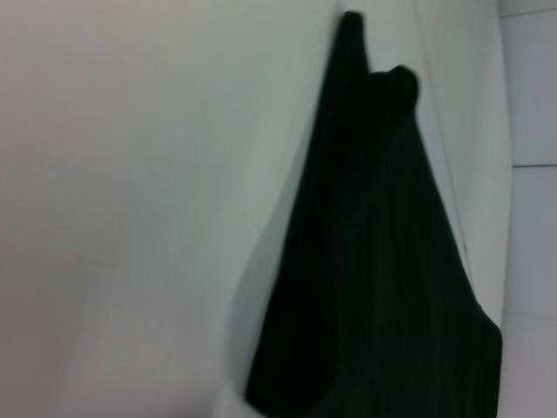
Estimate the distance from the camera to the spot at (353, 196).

27.7 centimeters

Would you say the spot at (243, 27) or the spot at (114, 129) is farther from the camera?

The spot at (243, 27)

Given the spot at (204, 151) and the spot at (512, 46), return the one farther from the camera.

The spot at (512, 46)

